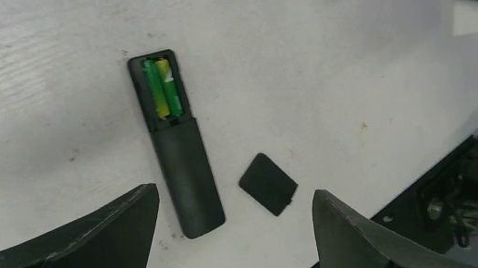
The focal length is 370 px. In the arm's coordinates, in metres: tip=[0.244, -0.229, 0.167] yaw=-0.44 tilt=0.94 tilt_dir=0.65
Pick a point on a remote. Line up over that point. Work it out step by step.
Remote: at (180, 171)
Spot straight below the gripper: (137, 160)
Gap right in the picture ≈ 0.031 m
Gap up in the picture ≈ -0.009 m
Picture right, in the arm's axes = (cos(yaw), sin(yaw)) = (cos(-0.44), sin(-0.44)) = (0.905, -0.426)
Picture up, in the arm's axes = (-sin(yaw), cos(yaw)) = (0.426, 0.905)
Move = gap right × picture right + gap up × picture up = 0.031 × (0.905, -0.426) + (-0.009) × (0.426, 0.905) = (0.024, -0.021) m
Goal = tip + move = (0.244, -0.229) + (0.024, -0.021) = (0.268, -0.250) m
Length of the move = √(0.024² + (-0.021)²) = 0.032 m
Lined up already (within 0.02 m)? 0.032 ≥ 0.02, so no
